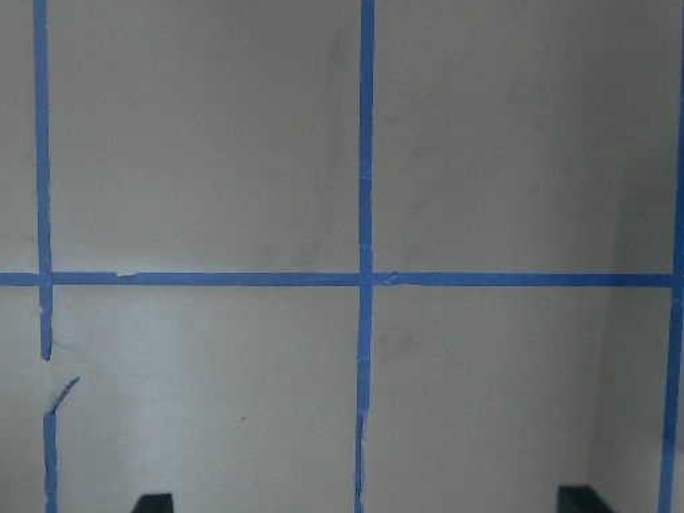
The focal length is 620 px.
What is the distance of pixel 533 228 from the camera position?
1.575 ft

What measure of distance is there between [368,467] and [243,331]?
5.72 inches

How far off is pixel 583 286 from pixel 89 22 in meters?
0.422

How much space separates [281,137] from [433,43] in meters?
0.132

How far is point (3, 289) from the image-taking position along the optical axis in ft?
1.553

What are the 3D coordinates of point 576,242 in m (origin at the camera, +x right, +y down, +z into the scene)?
(0.178, -0.011, 0.481)

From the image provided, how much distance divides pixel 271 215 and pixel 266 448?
0.183 metres

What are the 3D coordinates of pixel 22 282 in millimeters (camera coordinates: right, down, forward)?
(-247, 20, 474)

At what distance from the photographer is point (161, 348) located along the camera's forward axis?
1.572 feet

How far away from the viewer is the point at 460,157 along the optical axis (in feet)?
1.560

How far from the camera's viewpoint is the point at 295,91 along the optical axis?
0.470 meters

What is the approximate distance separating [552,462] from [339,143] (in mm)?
298

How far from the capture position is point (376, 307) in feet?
1.578

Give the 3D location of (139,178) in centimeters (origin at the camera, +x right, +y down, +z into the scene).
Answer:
(-15.3, -5.9, 47.1)

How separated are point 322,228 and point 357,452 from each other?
0.178m

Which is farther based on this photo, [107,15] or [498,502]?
[498,502]

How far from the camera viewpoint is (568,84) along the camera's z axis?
1.555ft

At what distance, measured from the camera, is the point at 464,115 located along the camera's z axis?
474mm

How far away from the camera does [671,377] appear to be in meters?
0.490
